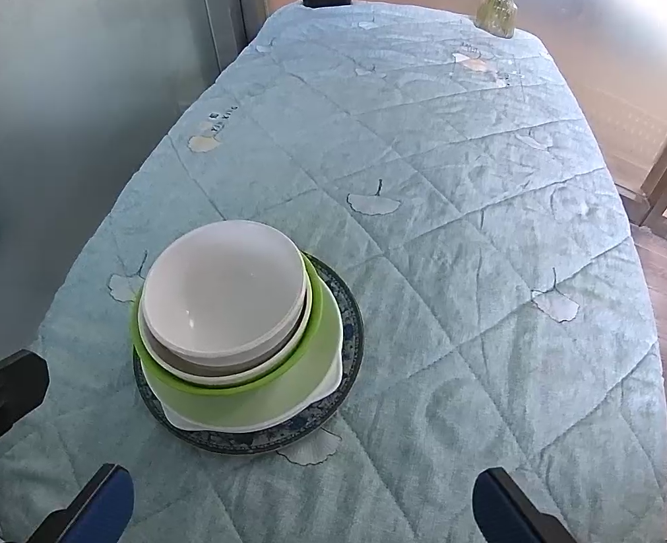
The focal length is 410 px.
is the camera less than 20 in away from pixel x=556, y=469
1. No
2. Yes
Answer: 2. Yes
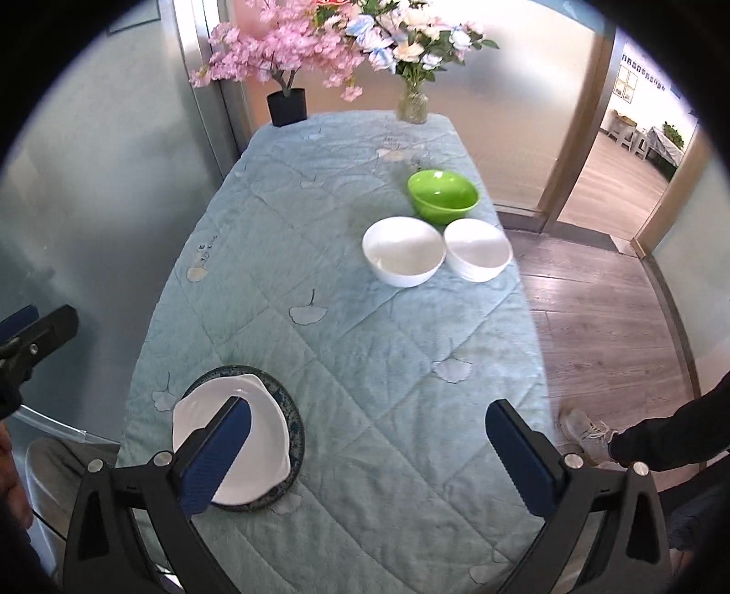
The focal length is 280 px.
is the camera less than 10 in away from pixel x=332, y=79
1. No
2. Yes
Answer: 1. No
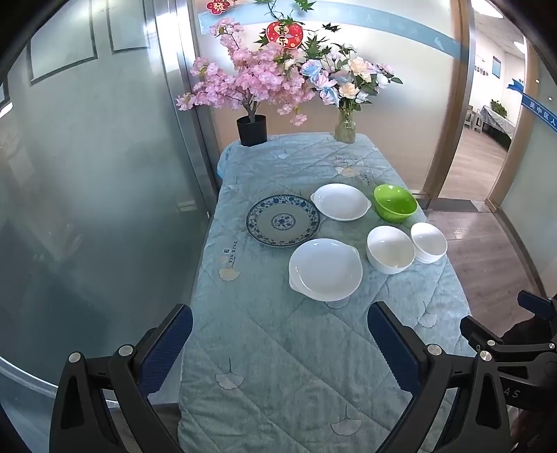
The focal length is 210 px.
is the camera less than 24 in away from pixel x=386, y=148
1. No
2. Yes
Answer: 1. No
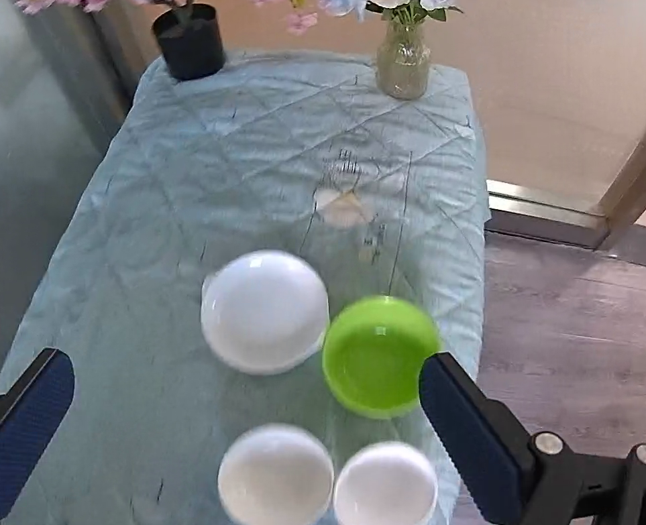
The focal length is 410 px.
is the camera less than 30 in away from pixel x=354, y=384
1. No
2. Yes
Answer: 2. Yes
